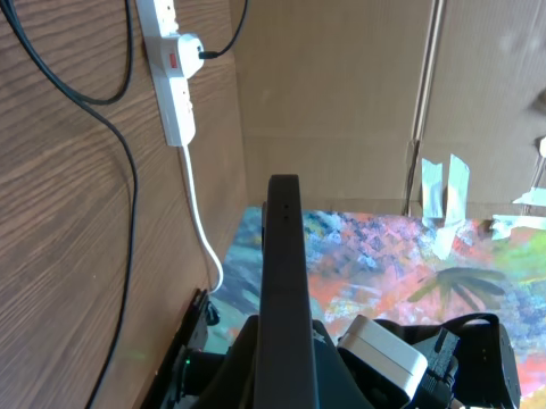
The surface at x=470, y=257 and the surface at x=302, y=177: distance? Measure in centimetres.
About 54.4 cm.
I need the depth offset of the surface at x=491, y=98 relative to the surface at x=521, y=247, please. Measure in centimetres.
About -18.5 cm.
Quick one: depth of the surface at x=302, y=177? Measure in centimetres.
About 99.4 cm.
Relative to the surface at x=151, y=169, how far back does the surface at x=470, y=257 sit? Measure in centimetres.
About 53.5 cm.
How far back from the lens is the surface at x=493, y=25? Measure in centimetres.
About 73.8 cm.
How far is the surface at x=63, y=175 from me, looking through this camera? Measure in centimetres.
About 34.5 cm.
